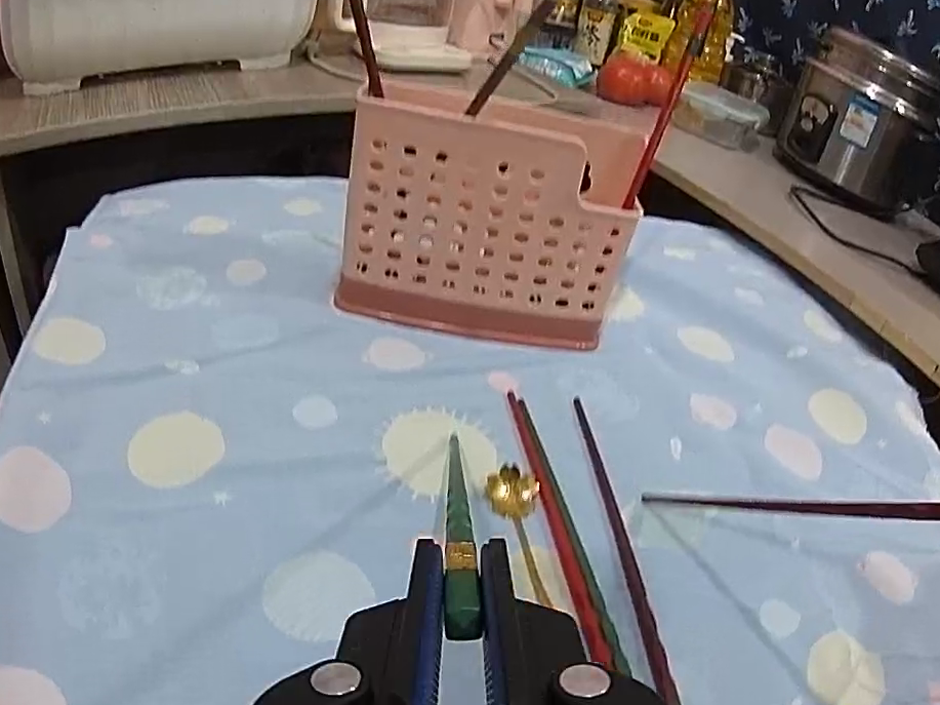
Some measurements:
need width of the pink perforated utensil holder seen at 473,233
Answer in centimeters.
17.9 centimeters wide.
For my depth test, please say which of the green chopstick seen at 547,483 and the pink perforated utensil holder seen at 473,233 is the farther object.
That's the pink perforated utensil holder.
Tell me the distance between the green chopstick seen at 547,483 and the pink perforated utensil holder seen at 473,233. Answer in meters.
approx 0.159 meters
